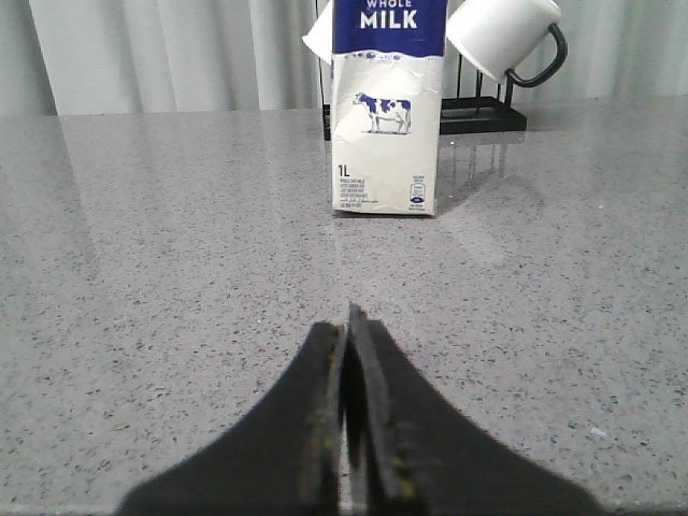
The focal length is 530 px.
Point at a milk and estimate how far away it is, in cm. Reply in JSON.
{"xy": [388, 48], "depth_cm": 33.2}
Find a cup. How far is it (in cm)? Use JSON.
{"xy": [492, 32], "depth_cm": 51.9}
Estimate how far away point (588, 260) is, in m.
0.315
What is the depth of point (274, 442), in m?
0.069
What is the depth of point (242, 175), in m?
0.486
